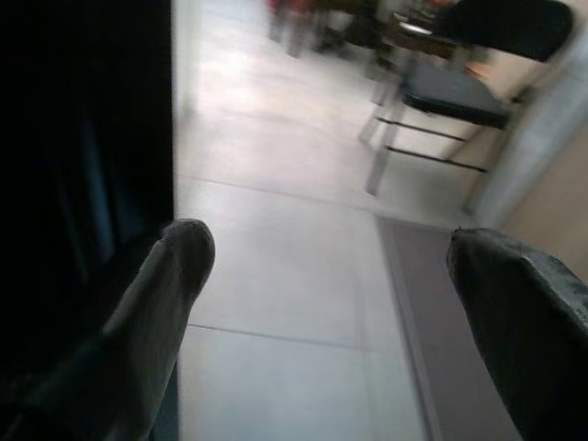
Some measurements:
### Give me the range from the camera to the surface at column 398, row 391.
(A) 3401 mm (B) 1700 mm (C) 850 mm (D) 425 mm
(C) 850 mm

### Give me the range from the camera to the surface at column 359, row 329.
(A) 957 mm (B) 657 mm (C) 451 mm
(A) 957 mm

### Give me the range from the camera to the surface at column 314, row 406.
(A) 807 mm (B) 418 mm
(A) 807 mm

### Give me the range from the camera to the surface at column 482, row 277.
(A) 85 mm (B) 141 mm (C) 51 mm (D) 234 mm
(A) 85 mm

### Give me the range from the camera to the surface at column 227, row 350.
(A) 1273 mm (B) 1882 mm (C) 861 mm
(C) 861 mm

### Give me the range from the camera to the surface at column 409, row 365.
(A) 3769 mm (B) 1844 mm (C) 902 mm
(C) 902 mm

